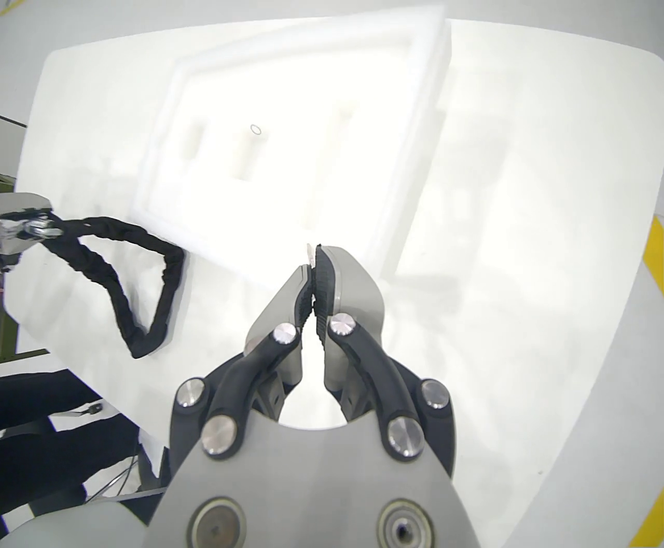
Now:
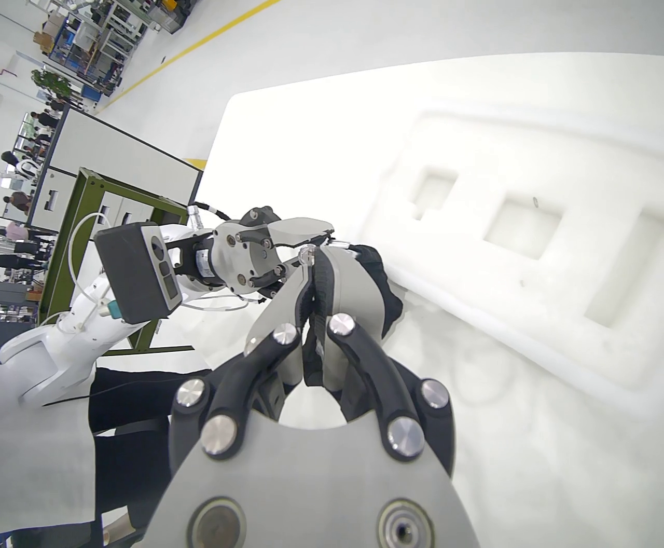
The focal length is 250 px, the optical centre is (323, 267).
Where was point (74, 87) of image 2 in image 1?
out of view
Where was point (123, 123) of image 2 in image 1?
out of view
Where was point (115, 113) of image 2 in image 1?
out of view
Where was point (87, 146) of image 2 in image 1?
out of view
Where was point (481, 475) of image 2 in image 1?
hidden
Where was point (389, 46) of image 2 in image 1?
out of view
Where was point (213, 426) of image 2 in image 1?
on the gripper
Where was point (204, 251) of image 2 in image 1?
out of view
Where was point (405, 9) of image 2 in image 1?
out of view
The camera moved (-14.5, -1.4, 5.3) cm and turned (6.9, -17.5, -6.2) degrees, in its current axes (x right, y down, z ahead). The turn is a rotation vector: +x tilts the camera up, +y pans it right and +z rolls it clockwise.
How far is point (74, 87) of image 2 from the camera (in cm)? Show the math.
Same point in image 1: out of view, so can't triangulate
Estimated depth ≈ 427.1 cm
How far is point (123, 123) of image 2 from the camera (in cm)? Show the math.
Same point in image 1: out of view, so can't triangulate
Estimated depth ≈ 407.7 cm
